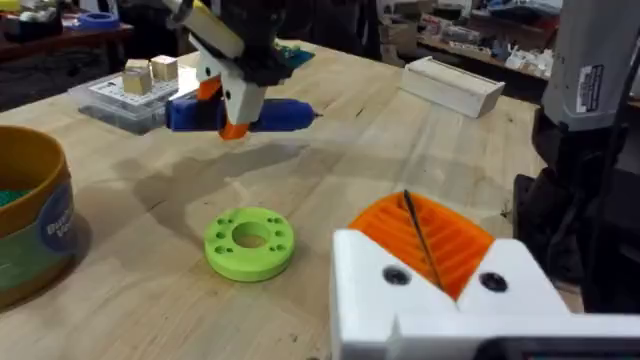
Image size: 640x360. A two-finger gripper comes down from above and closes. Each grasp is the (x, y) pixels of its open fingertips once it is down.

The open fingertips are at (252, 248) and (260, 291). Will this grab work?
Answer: Yes

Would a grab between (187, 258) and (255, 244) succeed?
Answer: Yes

